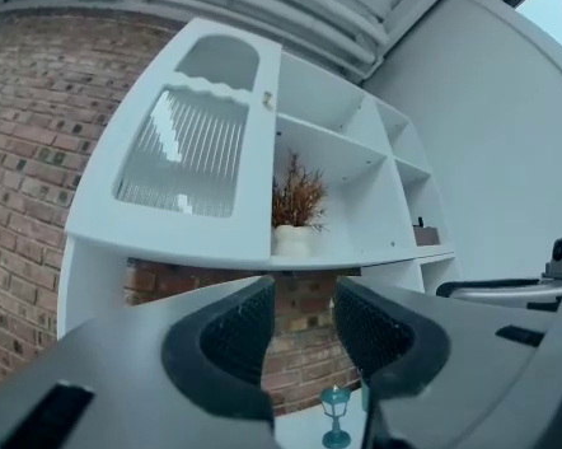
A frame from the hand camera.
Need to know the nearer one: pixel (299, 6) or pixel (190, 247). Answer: pixel (190, 247)
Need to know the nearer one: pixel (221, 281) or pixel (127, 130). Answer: pixel (127, 130)
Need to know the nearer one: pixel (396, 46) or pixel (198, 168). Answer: pixel (198, 168)
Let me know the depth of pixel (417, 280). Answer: 438 millimeters
